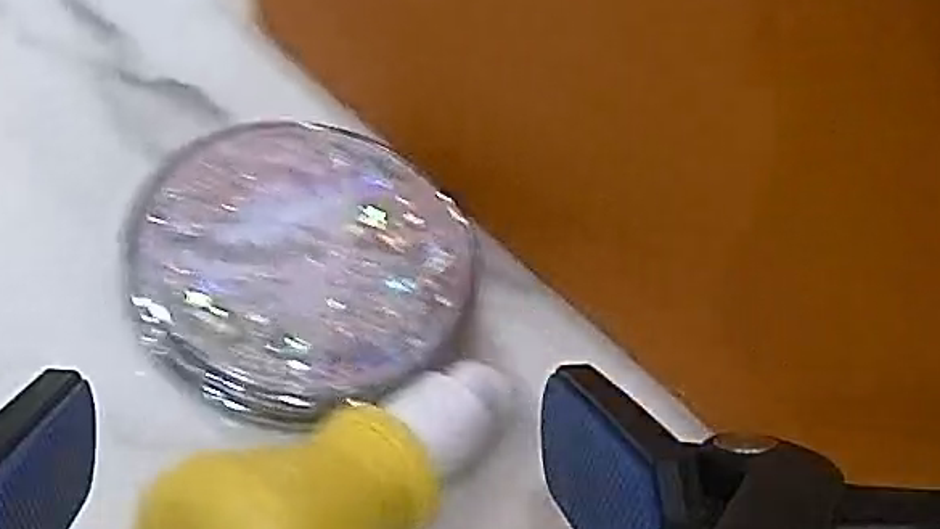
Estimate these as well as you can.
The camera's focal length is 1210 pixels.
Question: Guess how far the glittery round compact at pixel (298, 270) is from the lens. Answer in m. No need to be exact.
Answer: About 0.23 m

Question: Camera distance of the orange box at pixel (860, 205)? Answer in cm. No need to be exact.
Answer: About 18 cm

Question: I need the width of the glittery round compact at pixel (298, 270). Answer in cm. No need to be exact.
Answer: About 7 cm

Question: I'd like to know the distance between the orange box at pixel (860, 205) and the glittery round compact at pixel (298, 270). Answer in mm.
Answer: About 107 mm

